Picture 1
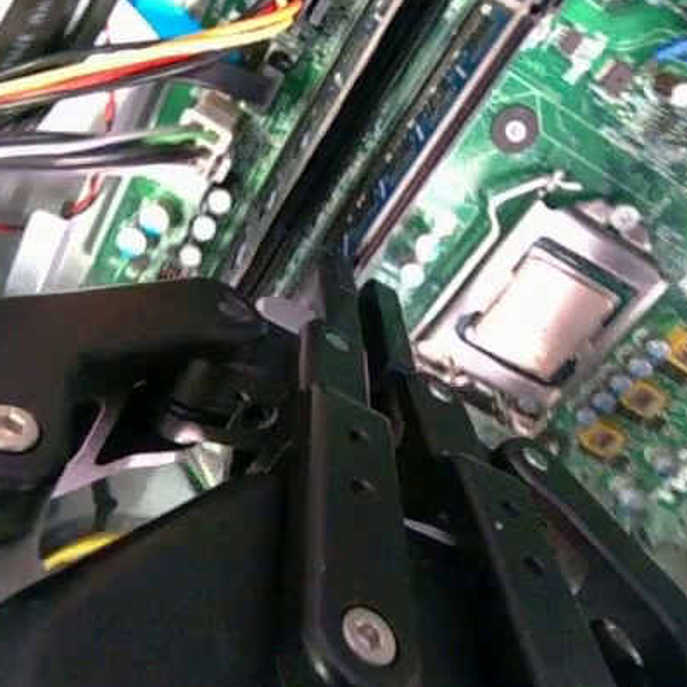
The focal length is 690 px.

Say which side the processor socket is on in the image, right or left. right
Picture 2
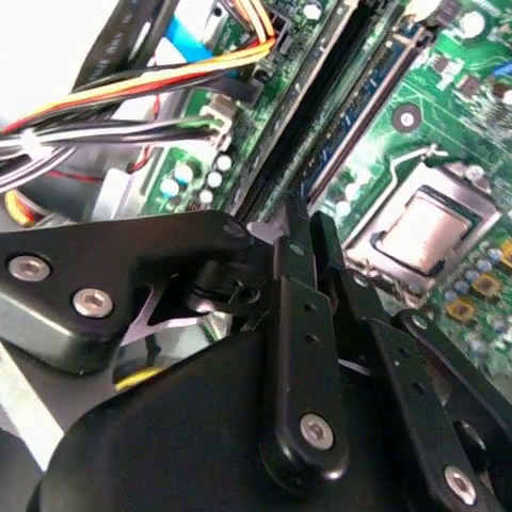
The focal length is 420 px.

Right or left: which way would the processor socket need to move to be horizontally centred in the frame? left
